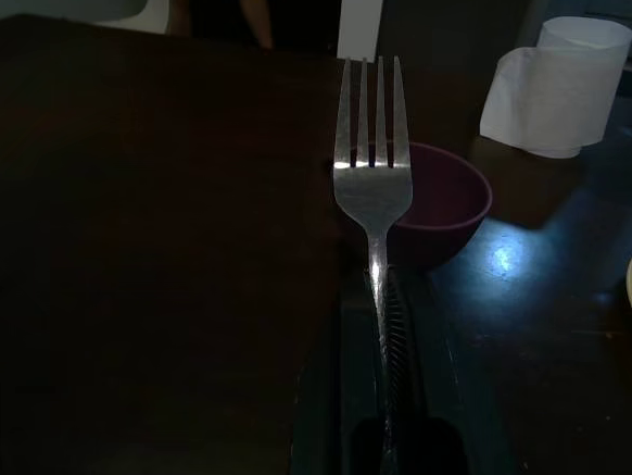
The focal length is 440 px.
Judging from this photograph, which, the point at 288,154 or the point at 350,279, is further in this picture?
the point at 288,154

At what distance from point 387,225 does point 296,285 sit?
0.144 metres

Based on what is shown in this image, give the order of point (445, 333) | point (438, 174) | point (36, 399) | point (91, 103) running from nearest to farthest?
1. point (445, 333)
2. point (36, 399)
3. point (438, 174)
4. point (91, 103)

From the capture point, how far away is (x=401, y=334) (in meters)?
0.083

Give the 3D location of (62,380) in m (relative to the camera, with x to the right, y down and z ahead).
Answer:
(-0.114, 0.064, 0.202)

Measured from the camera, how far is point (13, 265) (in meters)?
0.252

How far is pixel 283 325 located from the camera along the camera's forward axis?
23.2 centimetres

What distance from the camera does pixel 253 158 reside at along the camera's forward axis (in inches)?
14.09

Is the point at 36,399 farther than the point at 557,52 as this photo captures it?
No

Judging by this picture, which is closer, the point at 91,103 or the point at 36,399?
the point at 36,399

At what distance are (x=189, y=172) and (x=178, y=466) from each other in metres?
0.217

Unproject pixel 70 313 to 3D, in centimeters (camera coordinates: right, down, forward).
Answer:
(-12.6, 3.9, 23.0)

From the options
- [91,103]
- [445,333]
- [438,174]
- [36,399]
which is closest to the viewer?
[445,333]

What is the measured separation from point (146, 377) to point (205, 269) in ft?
0.239

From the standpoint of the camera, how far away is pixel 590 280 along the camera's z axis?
275 mm

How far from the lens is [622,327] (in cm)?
24.6

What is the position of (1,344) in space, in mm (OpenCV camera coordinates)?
(-150, 51, 215)

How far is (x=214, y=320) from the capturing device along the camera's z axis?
0.233m

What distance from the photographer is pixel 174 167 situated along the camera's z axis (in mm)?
342

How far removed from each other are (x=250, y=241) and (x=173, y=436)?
0.125m

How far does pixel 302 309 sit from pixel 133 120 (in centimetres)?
26.6

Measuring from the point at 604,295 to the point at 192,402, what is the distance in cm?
24.3

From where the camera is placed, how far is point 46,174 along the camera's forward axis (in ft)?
1.064
